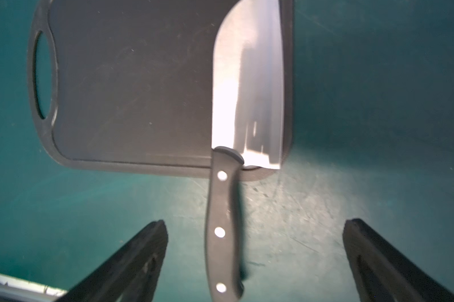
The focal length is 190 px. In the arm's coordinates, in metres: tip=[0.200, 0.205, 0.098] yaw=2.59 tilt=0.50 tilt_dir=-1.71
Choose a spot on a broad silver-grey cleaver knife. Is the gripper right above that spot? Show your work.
Broad silver-grey cleaver knife: pixel (248, 51)
Where the gripper would land: (276, 185)
Error right in the picture ~ -0.027 m
Error up in the picture ~ 0.120 m
Picture right, in the arm's axes = (cos(yaw), sin(yaw)) = (cos(2.59), sin(2.59)) = (-0.852, 0.524)
Picture up, in the arm's axes = (-sin(yaw), cos(yaw)) = (-0.524, -0.852)
Move = error right * picture right + error up * picture up = -0.027 * (-0.852, 0.524) + 0.120 * (-0.524, -0.852) = (-0.040, -0.116) m
Goal = tip + move = (0.200, 0.205) + (-0.040, -0.116) = (0.160, 0.089) m
Length of the move = sqrt((-0.040)**2 + (-0.116)**2) = 0.123 m
Lined up (within 0.02 m)? 0.123 >= 0.02, so no
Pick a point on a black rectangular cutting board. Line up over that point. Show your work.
Black rectangular cutting board: pixel (130, 24)
Where the gripper would land: (276, 185)
Error right in the picture ~ -0.161 m
Error up in the picture ~ 0.158 m
Picture right, in the arm's axes = (cos(yaw), sin(yaw)) = (cos(2.59), sin(2.59)) = (-0.852, 0.524)
Picture up, in the arm's axes = (-sin(yaw), cos(yaw)) = (-0.524, -0.852)
Move = error right * picture right + error up * picture up = -0.161 * (-0.852, 0.524) + 0.158 * (-0.524, -0.852) = (0.054, -0.219) m
Goal = tip + move = (0.200, 0.205) + (0.054, -0.219) = (0.254, -0.014) m
Length of the move = sqrt(0.054**2 + (-0.219)**2) = 0.226 m
Lined up before the move (within 0.02 m)? 0.226 >= 0.02, so no
